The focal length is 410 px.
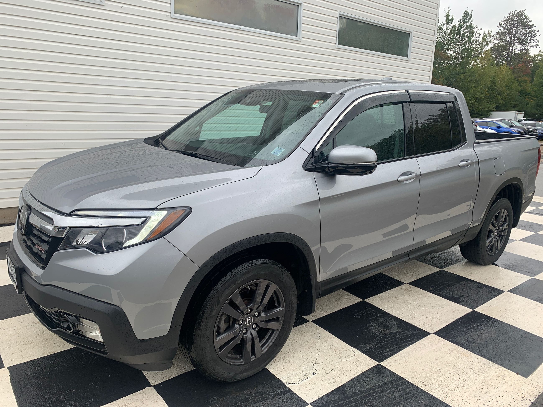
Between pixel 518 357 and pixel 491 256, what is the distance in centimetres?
163

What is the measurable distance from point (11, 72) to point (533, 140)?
5540 mm

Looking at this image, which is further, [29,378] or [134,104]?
[134,104]

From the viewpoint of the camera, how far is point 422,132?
293cm

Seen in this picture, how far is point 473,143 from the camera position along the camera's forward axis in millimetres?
3361

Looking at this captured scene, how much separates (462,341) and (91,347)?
223 centimetres

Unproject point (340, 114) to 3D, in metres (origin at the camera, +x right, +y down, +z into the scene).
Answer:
(0.41, -0.52, 2.42)

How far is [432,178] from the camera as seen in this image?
2.88 m

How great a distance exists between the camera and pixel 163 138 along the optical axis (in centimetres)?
300

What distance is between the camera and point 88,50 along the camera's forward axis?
16.0ft

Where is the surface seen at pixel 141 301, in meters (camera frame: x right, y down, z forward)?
(-0.54, 0.40, 1.69)

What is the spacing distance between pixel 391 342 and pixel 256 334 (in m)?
0.99

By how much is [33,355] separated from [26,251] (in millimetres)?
685

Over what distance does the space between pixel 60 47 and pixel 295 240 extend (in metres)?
4.12

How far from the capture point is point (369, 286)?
3428mm

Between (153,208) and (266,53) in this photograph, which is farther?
(266,53)

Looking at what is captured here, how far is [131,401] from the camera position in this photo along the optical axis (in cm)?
198

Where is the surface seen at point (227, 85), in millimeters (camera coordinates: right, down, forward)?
(-662, -1789, 6188)

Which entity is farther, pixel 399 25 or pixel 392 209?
pixel 399 25

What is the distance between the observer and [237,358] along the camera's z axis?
2.11m

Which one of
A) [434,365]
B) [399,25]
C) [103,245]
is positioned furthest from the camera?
[399,25]

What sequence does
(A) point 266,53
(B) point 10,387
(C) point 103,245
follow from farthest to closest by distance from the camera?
1. (A) point 266,53
2. (B) point 10,387
3. (C) point 103,245

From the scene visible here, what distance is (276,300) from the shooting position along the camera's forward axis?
7.23 ft
